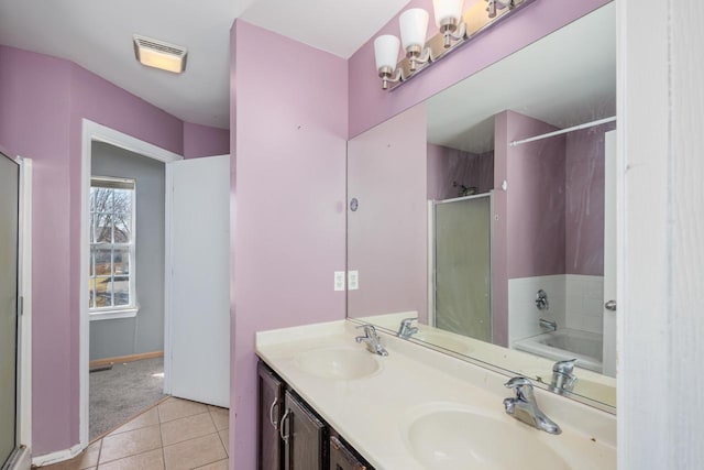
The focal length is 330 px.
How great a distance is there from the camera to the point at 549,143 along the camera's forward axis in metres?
1.08

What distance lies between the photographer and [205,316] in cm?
264

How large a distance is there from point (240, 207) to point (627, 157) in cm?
156

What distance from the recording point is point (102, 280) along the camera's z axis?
358cm

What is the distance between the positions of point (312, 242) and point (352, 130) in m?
0.70

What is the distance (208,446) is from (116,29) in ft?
8.18

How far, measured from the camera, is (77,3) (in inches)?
62.4

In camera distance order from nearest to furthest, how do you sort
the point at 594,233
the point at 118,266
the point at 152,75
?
the point at 594,233
the point at 152,75
the point at 118,266

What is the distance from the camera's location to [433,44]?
55.1 inches

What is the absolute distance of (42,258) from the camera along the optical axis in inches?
78.0

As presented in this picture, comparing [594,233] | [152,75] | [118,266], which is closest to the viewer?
[594,233]

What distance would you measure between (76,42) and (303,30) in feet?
4.24

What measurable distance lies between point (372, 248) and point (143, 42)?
1717mm

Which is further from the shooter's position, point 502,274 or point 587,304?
point 502,274

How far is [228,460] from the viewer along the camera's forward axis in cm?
202

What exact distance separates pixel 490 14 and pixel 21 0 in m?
2.09

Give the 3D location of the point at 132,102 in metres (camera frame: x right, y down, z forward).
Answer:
(-1.66, -1.00, 2.52)

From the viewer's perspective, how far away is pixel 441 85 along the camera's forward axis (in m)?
1.42

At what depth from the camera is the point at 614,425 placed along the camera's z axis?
33.3 inches

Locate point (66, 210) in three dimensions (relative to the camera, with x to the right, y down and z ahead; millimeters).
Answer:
(-1738, -147, 2035)

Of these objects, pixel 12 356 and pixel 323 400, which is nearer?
pixel 323 400

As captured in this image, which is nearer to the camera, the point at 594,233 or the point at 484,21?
the point at 594,233

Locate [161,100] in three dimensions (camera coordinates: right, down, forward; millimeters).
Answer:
(-1505, -1058, 2635)
